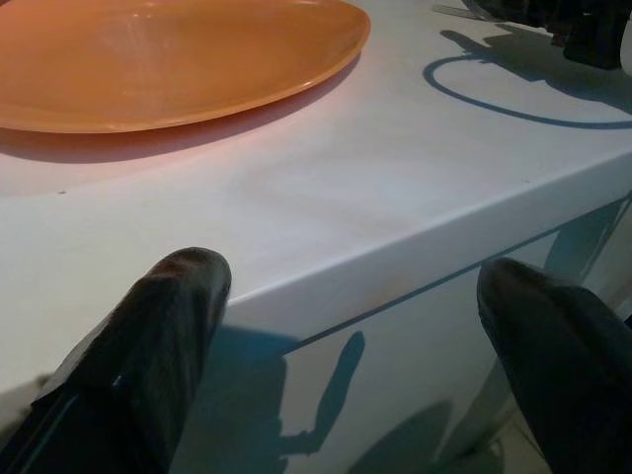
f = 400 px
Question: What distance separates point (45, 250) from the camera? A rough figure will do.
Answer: Roughly 124 mm.

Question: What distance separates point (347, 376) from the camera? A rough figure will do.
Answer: Roughly 195 mm.

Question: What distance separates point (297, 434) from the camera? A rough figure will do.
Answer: Roughly 209 mm.

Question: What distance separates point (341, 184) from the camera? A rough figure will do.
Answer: Roughly 153 mm.

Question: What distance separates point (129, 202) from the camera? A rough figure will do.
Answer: Roughly 142 mm.

